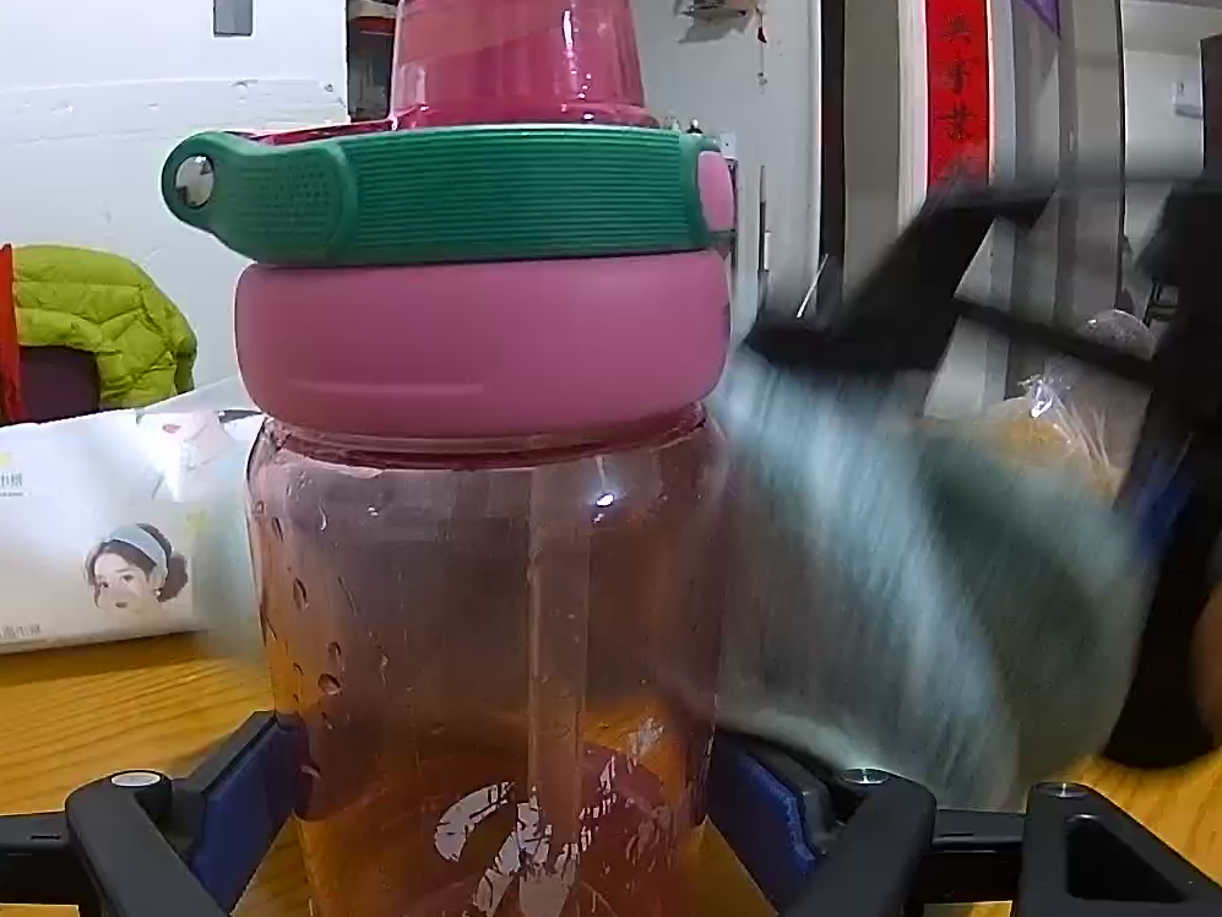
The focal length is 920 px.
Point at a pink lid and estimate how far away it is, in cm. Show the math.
Pixel: (485, 350)
Endpoints: (480, 263), (486, 444)
Span in the image = √((486 − 480)² + (444 − 263)²) = 181 px
Actual span ≈ 1.9 cm
Distance = focal length × actual span / span in the image = 920 × 1.9 / 181 = 9.7 cm
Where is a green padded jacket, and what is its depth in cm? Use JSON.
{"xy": [37, 331], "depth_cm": 122.7}
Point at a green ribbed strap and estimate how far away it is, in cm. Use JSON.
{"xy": [455, 196], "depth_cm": 8.9}
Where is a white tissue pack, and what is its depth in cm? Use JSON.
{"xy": [75, 552], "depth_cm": 31.1}
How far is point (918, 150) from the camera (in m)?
2.346
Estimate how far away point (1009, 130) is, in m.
2.254
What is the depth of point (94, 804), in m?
0.091
